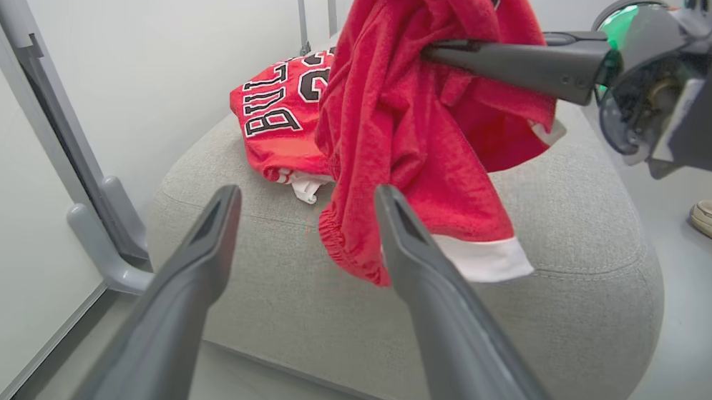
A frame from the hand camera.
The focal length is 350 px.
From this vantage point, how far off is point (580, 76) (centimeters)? Point (580, 76) sits about 16.3 cm away.
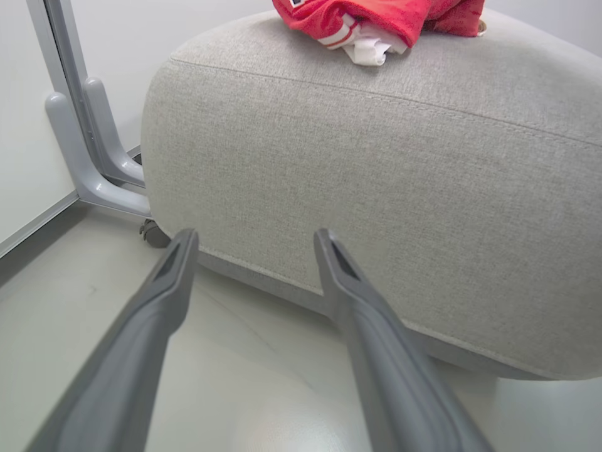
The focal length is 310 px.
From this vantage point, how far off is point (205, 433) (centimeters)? Point (205, 433) sits about 34.1 cm away.
